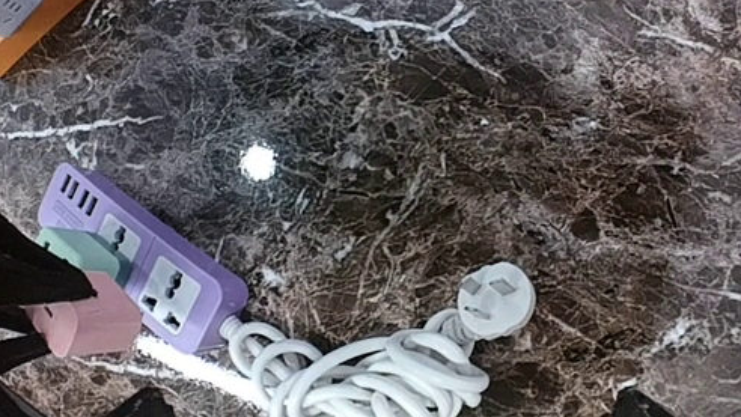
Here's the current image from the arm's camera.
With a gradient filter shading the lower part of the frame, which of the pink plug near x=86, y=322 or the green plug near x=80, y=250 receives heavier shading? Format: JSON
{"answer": "the pink plug"}
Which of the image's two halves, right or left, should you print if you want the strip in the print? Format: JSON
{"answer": "left"}
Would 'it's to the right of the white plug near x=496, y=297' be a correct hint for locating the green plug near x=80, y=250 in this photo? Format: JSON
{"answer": "no"}
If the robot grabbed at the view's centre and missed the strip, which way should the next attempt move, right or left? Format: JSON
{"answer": "left"}
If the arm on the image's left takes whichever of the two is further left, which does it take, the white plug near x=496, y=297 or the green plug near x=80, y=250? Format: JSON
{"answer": "the green plug"}
